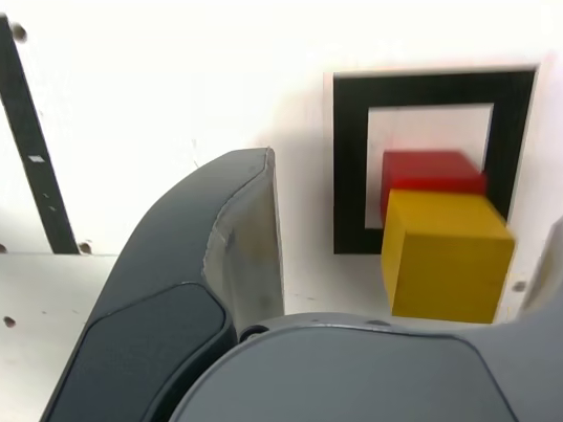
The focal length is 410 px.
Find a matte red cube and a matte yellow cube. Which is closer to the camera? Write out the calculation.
Matte red cube: at (423, 171), depth ≈ 19.2 cm
Matte yellow cube: at (448, 246), depth ≈ 15.4 cm
Compare the depths: 15.4 < 19.2
Closer: matte yellow cube
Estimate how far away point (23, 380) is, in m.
0.34
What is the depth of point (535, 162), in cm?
21.3
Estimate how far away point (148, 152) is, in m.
0.24
